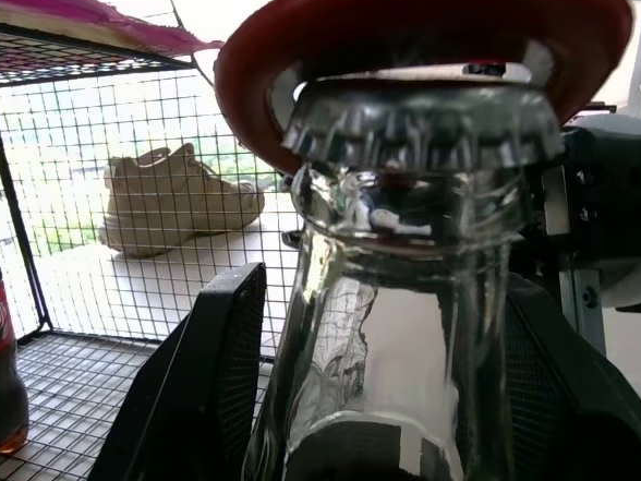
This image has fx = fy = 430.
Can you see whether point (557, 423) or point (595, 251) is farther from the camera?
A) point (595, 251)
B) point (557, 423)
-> A
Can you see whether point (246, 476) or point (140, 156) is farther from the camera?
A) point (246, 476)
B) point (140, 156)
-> B
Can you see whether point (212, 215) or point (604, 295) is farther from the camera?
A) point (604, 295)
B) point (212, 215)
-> B
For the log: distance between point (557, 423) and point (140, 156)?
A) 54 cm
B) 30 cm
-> A
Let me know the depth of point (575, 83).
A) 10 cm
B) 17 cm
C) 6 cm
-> C
